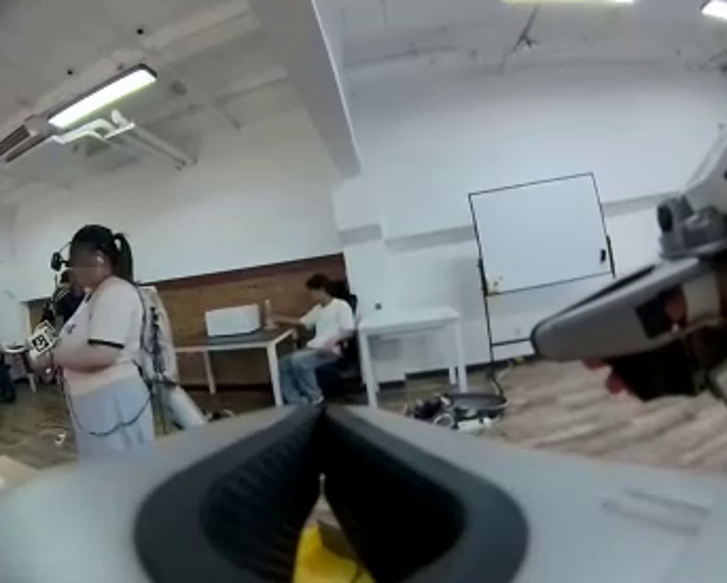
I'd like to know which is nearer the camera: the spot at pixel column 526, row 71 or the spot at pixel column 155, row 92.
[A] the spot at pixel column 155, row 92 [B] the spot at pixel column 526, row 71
A

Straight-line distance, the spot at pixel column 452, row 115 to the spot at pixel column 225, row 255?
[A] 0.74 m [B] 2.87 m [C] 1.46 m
B

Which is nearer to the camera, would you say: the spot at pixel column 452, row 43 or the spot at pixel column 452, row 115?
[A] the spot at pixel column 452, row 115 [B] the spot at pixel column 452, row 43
B

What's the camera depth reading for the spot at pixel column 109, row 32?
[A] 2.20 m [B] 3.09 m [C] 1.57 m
C

